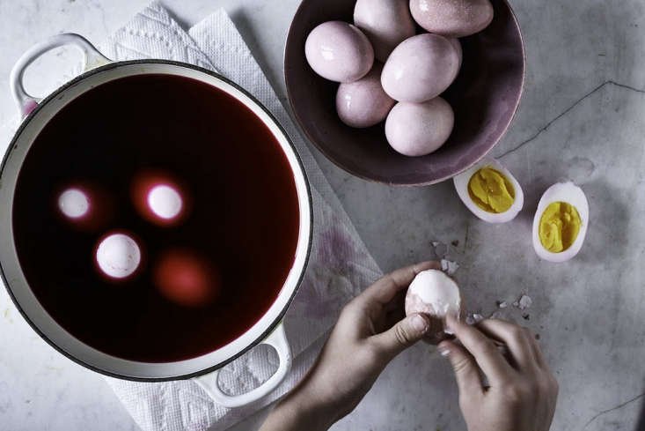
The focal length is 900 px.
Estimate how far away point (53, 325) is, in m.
0.605
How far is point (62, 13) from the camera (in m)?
0.682
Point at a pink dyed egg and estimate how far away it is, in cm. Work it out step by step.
Pixel: (421, 68)
Endpoints: (384, 89), (456, 48)
Size in the image = sqrt((456 - 384)^2 + (89 - 48)^2) = 83 px
Real size: about 5.6 cm
Depth = focal length * real size / size in the image = 900 * 5.6 / 83 = 60.7 cm
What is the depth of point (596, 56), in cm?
71.2
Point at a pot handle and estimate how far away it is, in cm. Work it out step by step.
Pixel: (39, 51)
Endpoints: (11, 89), (88, 41)
Size in the image = sqrt((88 - 11)^2 + (89 - 41)^2) = 91 px
Real size: about 6.0 cm
Depth = focal length * real size / size in the image = 900 * 6.0 / 91 = 59.3 cm
